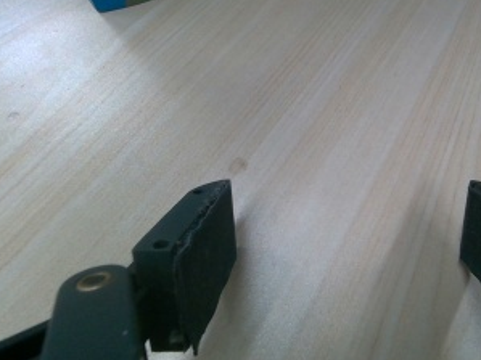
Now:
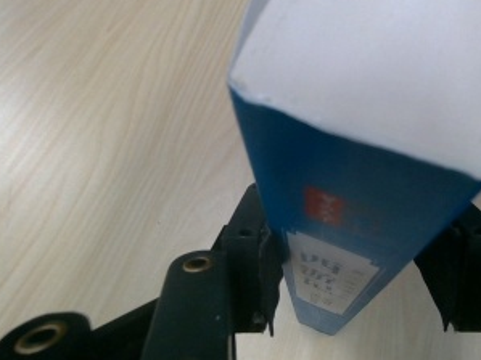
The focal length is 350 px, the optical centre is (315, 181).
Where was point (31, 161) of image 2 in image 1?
out of view
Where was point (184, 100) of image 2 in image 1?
out of view
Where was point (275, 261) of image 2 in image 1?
on the gripper
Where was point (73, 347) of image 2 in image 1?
on the gripper
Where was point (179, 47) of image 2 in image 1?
out of view
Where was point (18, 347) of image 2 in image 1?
on the gripper
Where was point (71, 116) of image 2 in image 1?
out of view
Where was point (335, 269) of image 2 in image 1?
moved
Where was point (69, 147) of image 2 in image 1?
out of view
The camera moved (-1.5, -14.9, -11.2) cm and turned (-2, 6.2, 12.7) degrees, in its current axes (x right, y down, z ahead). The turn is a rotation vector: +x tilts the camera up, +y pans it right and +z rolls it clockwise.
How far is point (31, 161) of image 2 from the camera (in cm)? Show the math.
Same point in image 1: out of view, so can't triangulate
Depth ≈ 30.2 cm
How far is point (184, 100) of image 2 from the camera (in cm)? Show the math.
Same point in image 1: out of view, so can't triangulate
Depth ≈ 33.8 cm
